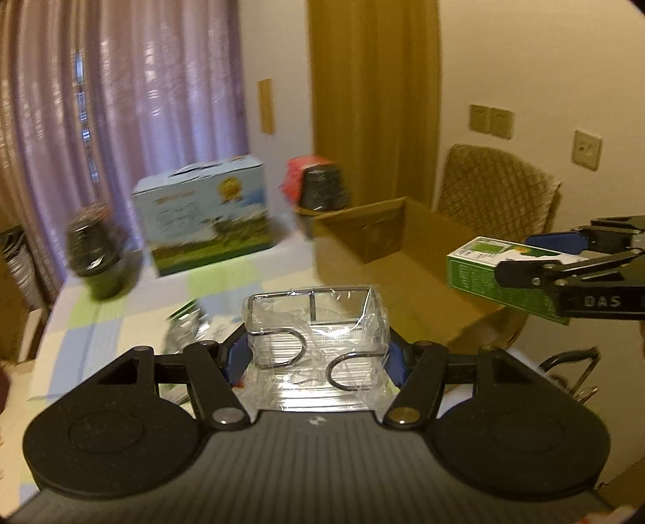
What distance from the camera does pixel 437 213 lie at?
0.528m

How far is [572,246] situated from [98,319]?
733 mm

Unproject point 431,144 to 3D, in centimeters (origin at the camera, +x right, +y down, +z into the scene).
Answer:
(42.1, -41.5, 100.7)

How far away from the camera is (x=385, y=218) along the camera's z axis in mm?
601

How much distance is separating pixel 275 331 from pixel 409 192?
1028mm

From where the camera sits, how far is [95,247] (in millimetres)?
479

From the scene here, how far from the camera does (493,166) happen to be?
0.779 meters

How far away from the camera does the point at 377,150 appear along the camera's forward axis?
912mm

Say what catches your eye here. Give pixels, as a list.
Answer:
- plastic-wrapped wire rack (317,327)

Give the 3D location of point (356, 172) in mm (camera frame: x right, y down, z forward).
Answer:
(120, -265, 914)

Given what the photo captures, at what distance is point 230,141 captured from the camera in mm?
1426

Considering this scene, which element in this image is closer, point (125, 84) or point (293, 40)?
point (293, 40)

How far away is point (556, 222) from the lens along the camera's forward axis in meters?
0.670

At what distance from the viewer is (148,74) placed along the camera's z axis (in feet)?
3.609

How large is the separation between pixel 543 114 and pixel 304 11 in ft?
2.376

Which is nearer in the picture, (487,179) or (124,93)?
(487,179)

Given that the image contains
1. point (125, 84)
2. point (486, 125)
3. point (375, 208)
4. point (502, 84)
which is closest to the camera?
point (375, 208)

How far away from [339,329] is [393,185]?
94.6cm
